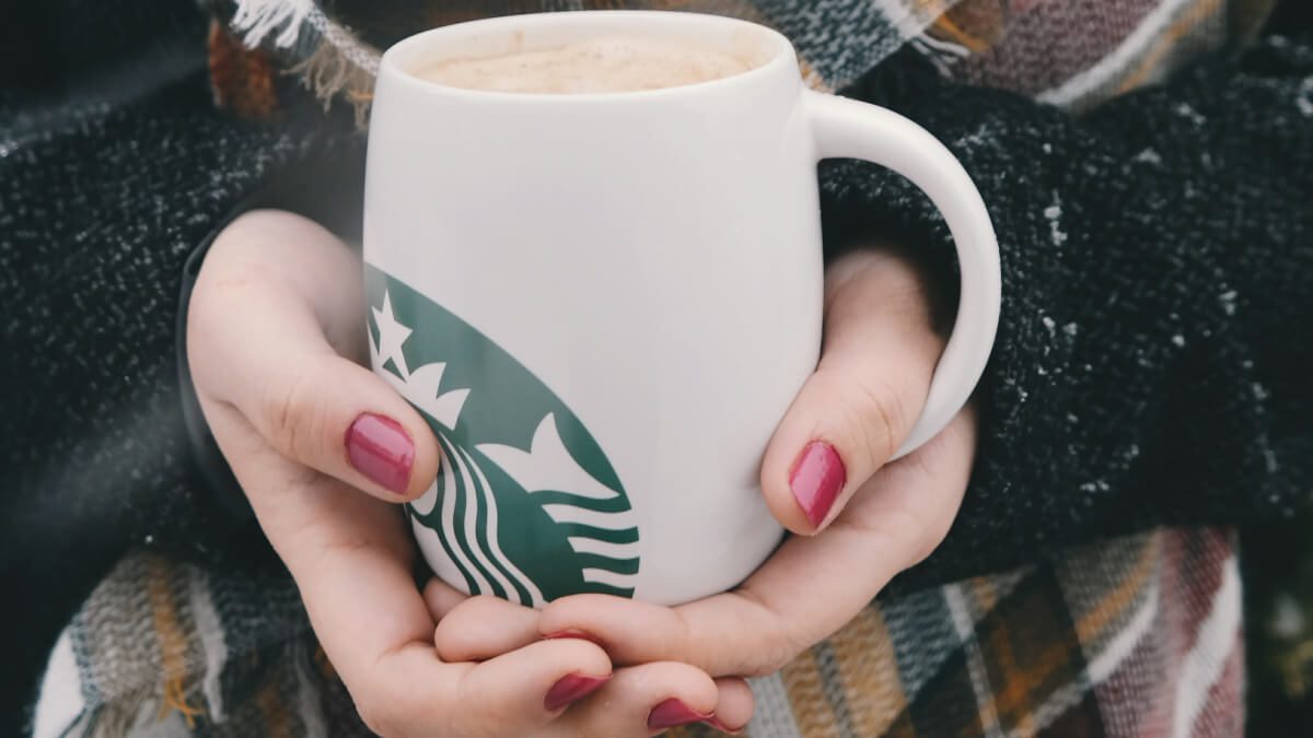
[INFO] camera-to-white ceramic mug @ x=622, y=300 distance: 27.0 cm.
